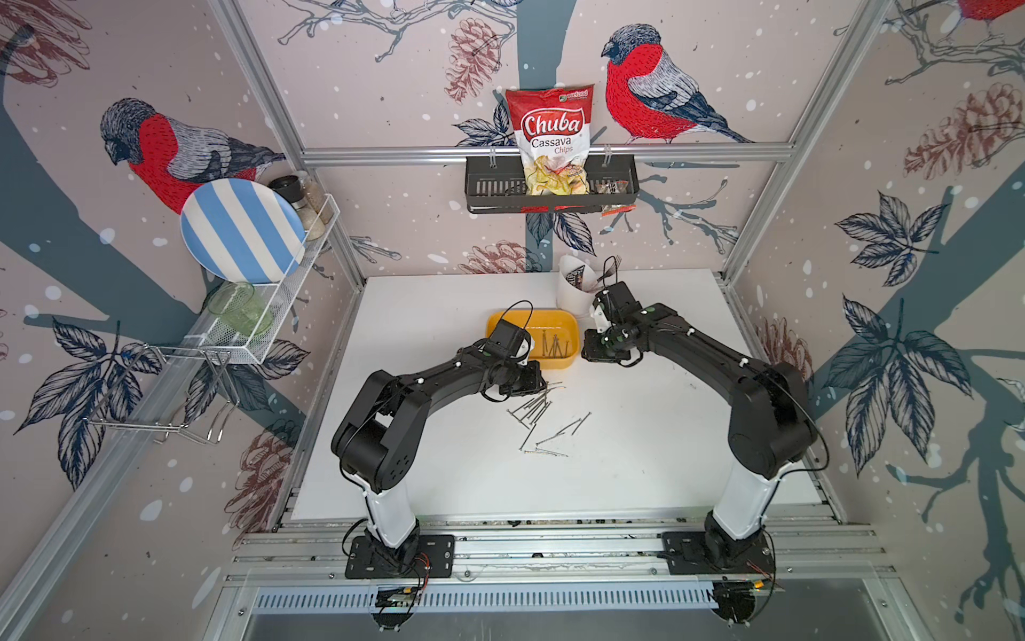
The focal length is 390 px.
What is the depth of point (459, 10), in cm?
76.1
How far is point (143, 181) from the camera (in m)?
0.600
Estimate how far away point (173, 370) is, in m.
0.604
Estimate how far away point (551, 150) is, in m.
0.846
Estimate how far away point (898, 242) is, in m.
0.706
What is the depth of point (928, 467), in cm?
66.7
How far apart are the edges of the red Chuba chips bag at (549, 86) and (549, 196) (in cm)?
22.0
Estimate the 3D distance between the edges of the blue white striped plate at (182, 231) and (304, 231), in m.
0.197
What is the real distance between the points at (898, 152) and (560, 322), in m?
0.761
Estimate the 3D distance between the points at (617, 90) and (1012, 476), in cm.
93.8
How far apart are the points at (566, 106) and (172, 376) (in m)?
0.840
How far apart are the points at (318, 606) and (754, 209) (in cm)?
136.4
